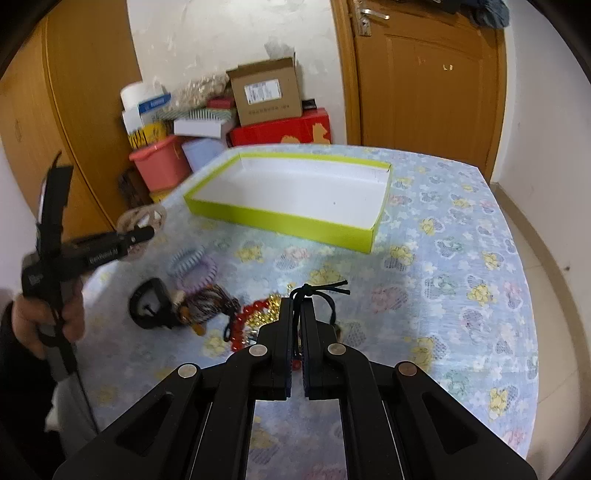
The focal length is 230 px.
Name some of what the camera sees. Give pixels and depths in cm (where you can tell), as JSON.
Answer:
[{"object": "dark bracelet", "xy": [207, 305]}, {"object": "green tray", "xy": [281, 222], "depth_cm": 24.9}, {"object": "black hair tie", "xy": [308, 290]}, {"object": "counter", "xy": [462, 266], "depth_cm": 18.9}]

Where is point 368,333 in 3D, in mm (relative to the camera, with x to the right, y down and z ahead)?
(59, 68, 165)

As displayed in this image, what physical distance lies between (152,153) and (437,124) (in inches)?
49.42

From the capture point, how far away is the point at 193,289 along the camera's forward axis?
21.8 centimetres

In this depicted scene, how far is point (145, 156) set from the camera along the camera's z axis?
0.716 meters

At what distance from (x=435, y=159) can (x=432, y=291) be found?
0.312 metres

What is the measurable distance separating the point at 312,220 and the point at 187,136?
87.2 centimetres

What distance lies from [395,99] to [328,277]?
950mm

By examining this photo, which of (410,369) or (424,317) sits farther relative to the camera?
(424,317)

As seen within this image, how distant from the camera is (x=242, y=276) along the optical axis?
227 millimetres

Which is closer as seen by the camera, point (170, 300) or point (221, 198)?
point (170, 300)

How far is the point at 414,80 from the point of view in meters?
0.674

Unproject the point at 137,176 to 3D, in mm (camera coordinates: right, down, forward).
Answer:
(-685, -311, 787)

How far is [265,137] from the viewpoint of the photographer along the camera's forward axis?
81.0 cm

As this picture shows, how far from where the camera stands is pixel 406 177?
0.317 meters

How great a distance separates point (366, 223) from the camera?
0.253m

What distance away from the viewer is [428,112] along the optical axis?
769 millimetres

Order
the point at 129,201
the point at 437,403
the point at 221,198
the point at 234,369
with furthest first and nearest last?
1. the point at 129,201
2. the point at 221,198
3. the point at 234,369
4. the point at 437,403
